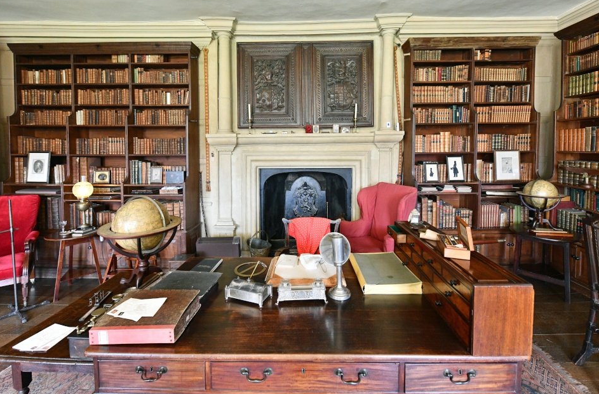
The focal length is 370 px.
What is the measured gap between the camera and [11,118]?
4736mm

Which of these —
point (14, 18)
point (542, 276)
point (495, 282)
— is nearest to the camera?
point (495, 282)

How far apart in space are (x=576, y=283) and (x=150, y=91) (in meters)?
5.59

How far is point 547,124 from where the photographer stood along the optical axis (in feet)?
16.3

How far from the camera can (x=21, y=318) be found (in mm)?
3414

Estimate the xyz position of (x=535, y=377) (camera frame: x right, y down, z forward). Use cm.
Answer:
(160, 122, 247)

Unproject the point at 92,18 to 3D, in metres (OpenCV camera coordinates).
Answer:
(-2.62, -2.27, 4.74)

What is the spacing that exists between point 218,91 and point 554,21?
4.43m

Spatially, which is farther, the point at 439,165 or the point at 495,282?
the point at 439,165

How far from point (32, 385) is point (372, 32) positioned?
4963 millimetres

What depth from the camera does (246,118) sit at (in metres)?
5.06

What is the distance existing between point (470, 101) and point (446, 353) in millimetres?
4190

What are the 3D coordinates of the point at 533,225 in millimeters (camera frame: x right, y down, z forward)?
(2645, 323, 4134)

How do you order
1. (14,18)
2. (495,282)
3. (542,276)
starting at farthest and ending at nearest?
(14,18)
(542,276)
(495,282)

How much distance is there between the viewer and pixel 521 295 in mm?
1188

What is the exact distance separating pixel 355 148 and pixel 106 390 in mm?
4095

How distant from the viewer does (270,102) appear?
16.5ft

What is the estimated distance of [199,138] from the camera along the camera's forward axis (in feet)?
16.6

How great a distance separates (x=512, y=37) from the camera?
14.9 feet

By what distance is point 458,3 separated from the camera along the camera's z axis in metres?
4.30

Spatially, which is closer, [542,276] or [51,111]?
[542,276]

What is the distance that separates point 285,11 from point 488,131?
3.10 metres

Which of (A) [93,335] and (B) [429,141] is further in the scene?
(B) [429,141]
